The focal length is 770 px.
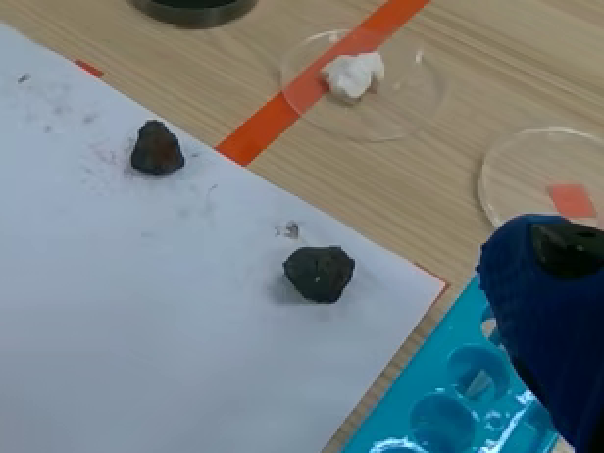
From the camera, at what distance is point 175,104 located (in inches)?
16.14

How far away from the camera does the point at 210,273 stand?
344mm

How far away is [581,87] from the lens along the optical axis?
1.473ft

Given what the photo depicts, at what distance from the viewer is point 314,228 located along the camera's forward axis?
36.5cm

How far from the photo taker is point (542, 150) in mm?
412

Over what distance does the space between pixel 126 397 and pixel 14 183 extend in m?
0.130

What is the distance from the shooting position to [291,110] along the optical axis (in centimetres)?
41.5

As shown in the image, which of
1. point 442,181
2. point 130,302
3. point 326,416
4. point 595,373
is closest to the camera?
point 595,373

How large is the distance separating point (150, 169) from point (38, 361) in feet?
0.364

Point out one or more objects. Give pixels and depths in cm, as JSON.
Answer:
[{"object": "paper", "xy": [61, 326], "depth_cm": 32.0}]

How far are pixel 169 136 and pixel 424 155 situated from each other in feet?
0.432

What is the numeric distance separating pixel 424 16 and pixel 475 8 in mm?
35

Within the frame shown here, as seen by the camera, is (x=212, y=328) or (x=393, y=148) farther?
(x=393, y=148)

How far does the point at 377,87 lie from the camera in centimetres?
43.2

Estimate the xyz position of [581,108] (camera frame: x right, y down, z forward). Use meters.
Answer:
(0.155, -0.066, 0.437)

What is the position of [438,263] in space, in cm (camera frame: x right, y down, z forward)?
(6.2, 1.7, 36.0)

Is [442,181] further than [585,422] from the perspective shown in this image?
Yes

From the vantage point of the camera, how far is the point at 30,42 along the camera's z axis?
0.433 meters
